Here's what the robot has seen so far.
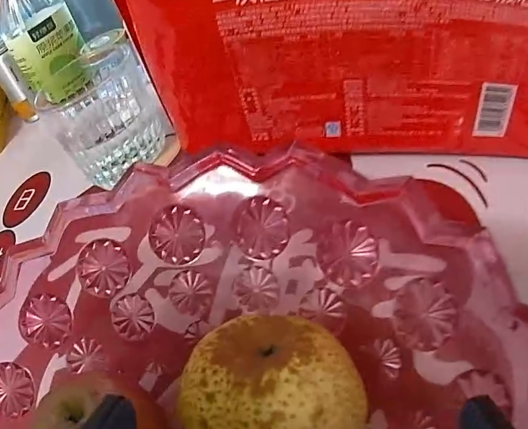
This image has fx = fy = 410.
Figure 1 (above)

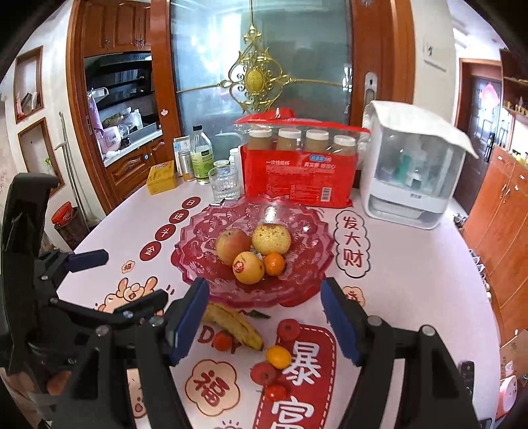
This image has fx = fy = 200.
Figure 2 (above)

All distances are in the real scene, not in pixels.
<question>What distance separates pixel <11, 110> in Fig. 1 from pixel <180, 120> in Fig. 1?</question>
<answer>About 0.372 metres.</answer>
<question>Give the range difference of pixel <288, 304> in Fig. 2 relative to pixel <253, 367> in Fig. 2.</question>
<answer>About 0.099 metres.</answer>
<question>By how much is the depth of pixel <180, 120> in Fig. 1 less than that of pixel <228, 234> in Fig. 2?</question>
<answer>0.102 metres.</answer>
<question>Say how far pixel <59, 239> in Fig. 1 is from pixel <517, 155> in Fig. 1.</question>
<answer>About 0.287 metres.</answer>
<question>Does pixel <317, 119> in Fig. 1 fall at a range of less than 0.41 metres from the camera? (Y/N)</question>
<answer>Y.</answer>
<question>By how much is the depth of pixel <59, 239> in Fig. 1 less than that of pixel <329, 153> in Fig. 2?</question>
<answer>0.240 metres.</answer>
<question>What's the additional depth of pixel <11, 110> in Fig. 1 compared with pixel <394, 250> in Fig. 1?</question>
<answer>About 0.314 metres.</answer>
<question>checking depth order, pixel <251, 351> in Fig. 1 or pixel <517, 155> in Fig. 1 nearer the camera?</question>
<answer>Pixel <251, 351> in Fig. 1.</answer>
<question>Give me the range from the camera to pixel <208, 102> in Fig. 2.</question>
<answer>About 0.591 metres.</answer>
